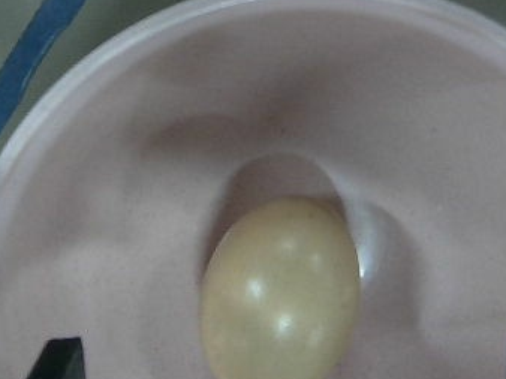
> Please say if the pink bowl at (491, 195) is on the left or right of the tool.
Right
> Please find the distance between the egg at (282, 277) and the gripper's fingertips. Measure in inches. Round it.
1 inch
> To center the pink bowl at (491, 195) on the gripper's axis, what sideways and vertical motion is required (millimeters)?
Right: 54 millimeters and up: 31 millimeters
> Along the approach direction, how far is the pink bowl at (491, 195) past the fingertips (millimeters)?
24 millimeters
